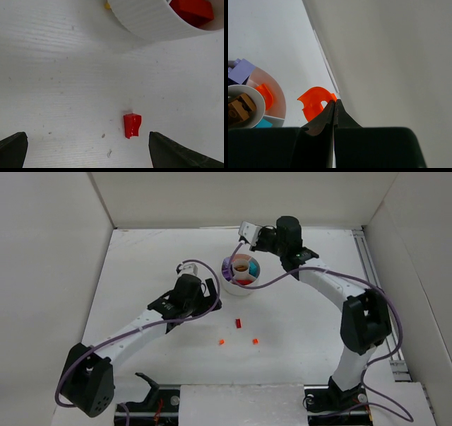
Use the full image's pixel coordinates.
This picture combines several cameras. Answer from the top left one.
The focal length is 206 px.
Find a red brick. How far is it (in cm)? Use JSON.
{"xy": [193, 8], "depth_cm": 19.9}
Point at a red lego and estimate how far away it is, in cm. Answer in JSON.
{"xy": [132, 124], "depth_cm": 27.0}
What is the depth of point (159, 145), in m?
0.126
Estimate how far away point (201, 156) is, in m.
0.095
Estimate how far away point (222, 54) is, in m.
0.337
